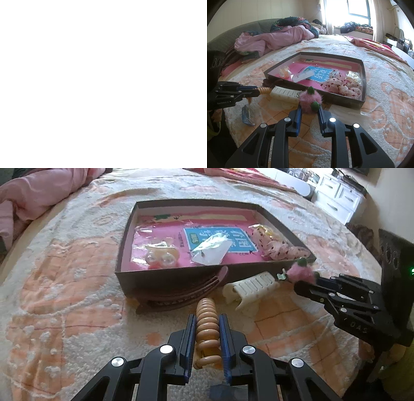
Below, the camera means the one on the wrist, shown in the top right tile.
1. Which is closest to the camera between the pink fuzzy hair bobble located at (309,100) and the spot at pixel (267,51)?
The pink fuzzy hair bobble located at (309,100)
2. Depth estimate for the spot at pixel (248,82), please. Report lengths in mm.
274 millimetres
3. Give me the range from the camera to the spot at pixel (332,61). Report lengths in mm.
325 millimetres
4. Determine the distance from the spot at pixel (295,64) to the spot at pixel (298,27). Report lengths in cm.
70.8 centimetres
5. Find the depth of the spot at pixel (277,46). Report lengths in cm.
69.3 centimetres
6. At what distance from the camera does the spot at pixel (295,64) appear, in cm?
34.6 centimetres
